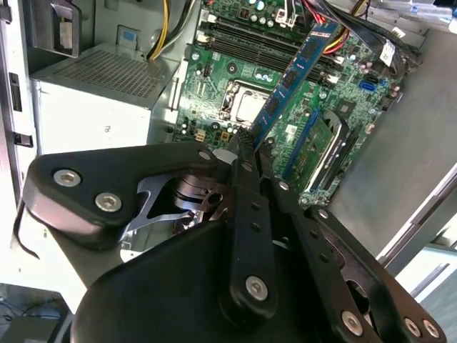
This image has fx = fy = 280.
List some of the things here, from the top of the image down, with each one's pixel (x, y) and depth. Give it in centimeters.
1. yellow cable: [355, 11], 24.7 cm
2. yellow cable: [162, 37], 28.6 cm
3. green expansion card: [239, 52], 30.8 cm
4. black cable bundle: [404, 61], 26.2 cm

